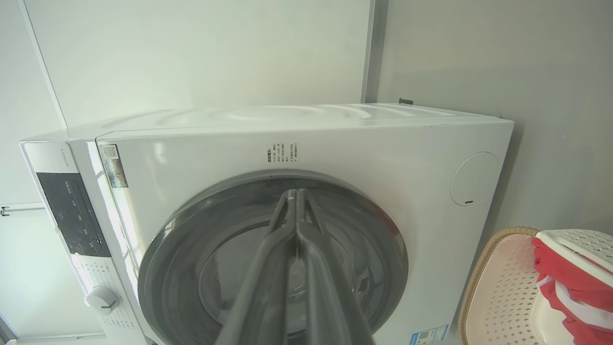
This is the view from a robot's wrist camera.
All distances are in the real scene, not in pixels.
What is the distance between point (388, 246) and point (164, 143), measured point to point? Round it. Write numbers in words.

Forty-three centimetres.

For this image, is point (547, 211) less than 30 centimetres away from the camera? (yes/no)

No.

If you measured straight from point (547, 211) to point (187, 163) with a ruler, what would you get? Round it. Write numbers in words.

Sixty-three centimetres.

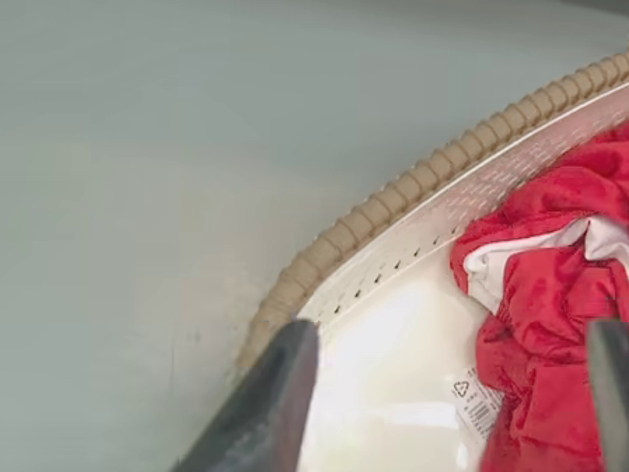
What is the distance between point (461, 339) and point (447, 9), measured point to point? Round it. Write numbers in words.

Twenty-one centimetres.

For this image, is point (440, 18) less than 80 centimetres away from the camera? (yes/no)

Yes.

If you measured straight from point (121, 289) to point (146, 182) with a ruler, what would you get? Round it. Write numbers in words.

Six centimetres.

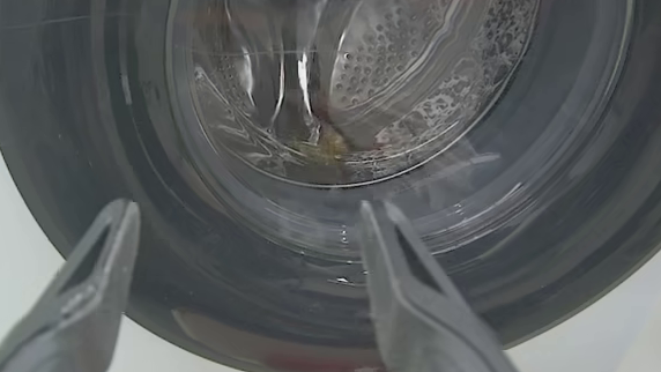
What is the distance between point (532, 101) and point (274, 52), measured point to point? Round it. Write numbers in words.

Twenty centimetres.

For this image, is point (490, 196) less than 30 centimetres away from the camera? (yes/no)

No.

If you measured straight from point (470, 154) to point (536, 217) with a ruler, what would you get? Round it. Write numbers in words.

Seven centimetres.

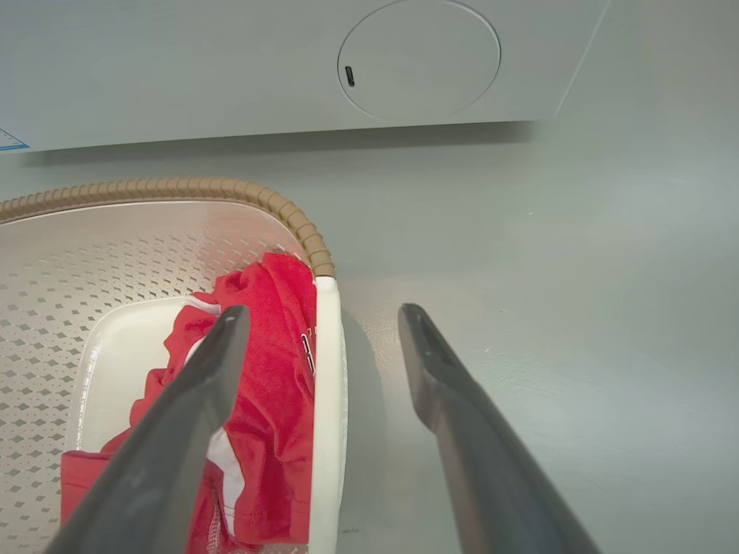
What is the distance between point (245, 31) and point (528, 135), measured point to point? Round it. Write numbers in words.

Twenty-six centimetres.

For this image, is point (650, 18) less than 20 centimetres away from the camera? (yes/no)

No.

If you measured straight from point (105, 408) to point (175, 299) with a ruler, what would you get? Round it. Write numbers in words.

Eleven centimetres.

